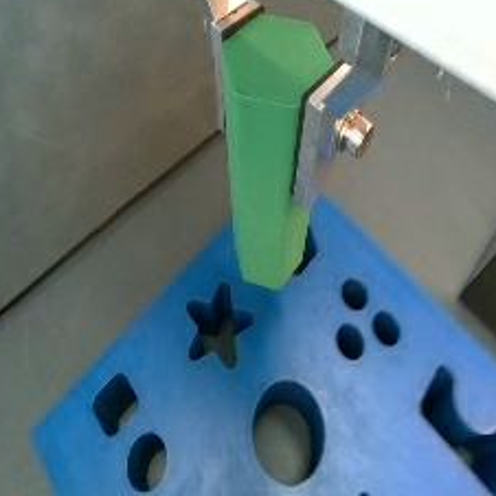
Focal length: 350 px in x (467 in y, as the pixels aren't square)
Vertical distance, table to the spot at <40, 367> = 0mm
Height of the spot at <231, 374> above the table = 49mm
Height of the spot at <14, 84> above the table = 91mm
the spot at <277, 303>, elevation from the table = 49mm
